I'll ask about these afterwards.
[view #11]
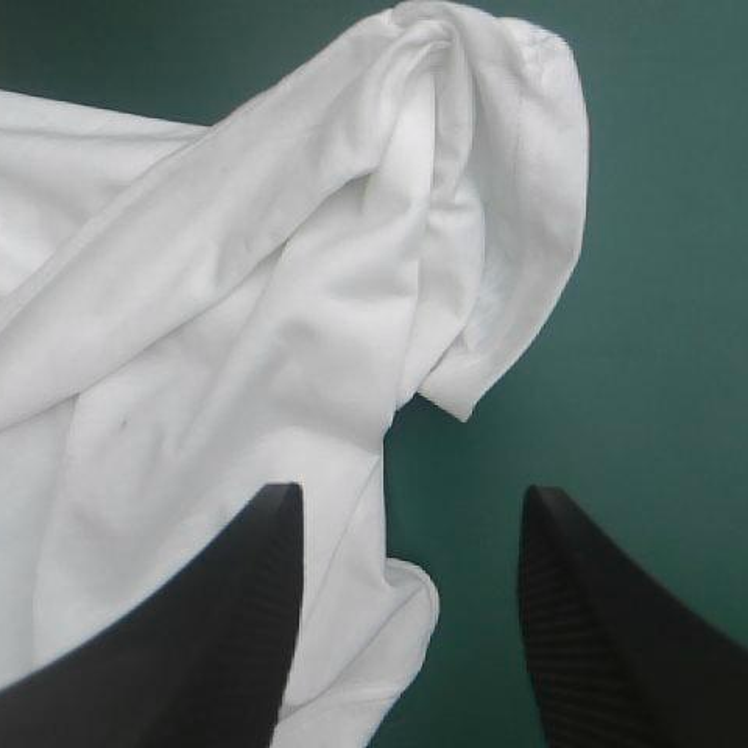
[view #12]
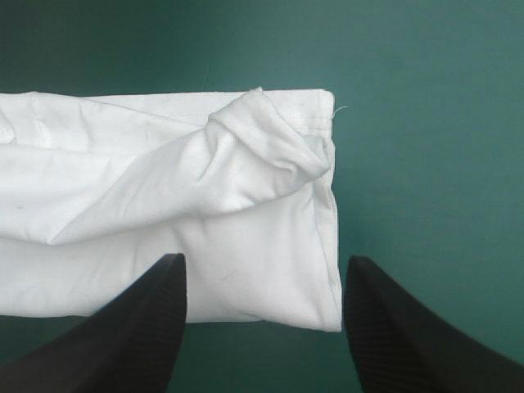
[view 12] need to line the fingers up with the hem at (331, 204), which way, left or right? I'd say right.
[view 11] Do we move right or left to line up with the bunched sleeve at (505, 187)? For the bunched sleeve at (505, 187), it's right.
